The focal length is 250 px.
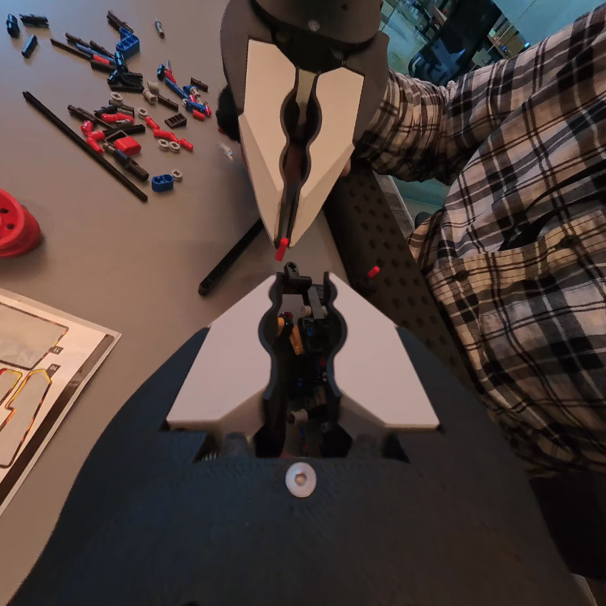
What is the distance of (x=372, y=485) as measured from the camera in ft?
0.16

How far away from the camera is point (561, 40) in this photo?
0.25 m

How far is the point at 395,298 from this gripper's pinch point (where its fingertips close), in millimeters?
125

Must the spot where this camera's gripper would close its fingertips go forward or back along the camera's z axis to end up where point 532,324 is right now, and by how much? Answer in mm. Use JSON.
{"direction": "forward", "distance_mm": 69}

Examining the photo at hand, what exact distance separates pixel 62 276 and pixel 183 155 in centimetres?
13.4

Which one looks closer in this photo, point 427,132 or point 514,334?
point 514,334

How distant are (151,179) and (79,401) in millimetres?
153

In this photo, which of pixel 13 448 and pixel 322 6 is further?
pixel 322 6

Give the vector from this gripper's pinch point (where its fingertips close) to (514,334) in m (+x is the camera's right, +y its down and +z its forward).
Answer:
(0.193, 0.044, 0.081)

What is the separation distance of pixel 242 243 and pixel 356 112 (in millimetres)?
111

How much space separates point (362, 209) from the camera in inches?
10.72

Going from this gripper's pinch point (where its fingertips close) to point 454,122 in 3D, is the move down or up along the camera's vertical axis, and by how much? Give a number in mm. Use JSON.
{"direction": "up", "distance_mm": 204}

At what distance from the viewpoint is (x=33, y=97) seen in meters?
0.16

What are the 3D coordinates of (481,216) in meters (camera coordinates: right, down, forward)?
(0.186, -0.091, 0.266)

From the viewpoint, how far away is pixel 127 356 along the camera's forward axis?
5.45 inches

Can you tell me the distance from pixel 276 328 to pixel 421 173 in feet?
1.18

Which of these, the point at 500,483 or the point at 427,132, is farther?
the point at 427,132

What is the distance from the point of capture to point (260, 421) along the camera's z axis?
72 millimetres

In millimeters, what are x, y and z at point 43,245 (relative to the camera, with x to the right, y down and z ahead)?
(-142, -32, 139)

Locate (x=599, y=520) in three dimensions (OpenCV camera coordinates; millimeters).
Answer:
(399, 293, 342)

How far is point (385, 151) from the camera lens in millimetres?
301

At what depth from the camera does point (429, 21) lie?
3622 mm

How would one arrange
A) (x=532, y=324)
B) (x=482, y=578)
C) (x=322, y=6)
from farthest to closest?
1. (x=532, y=324)
2. (x=322, y=6)
3. (x=482, y=578)

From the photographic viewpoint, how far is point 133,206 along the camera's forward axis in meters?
0.17

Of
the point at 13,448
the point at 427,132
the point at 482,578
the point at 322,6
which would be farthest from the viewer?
the point at 427,132

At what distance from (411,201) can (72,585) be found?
2.40 metres

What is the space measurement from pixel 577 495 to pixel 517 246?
391 millimetres
